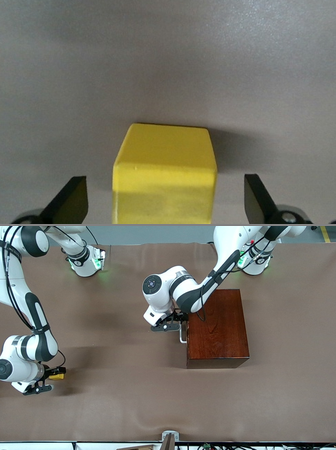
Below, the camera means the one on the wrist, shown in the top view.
my fingertips and the yellow block near 164,192, less than 90 millimetres apart?
Yes

